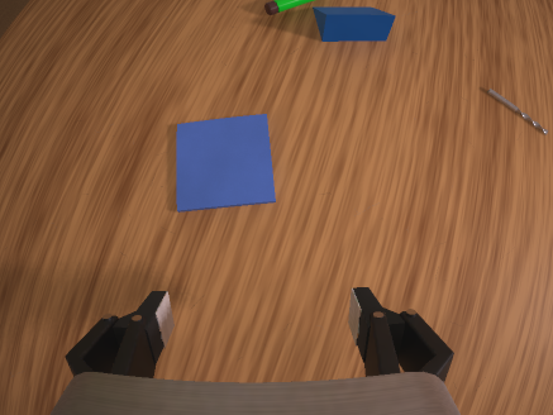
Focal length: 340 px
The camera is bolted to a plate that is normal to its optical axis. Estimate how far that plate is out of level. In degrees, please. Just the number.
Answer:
16
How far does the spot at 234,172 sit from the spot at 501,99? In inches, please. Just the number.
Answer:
10
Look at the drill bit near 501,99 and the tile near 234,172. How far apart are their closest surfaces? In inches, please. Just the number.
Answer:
8
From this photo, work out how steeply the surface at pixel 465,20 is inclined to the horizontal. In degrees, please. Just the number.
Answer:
0
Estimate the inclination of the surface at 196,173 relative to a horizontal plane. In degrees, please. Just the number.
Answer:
0
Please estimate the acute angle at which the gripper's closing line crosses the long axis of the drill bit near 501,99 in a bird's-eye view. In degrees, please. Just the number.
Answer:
31
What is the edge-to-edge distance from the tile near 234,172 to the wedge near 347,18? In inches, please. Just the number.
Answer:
4
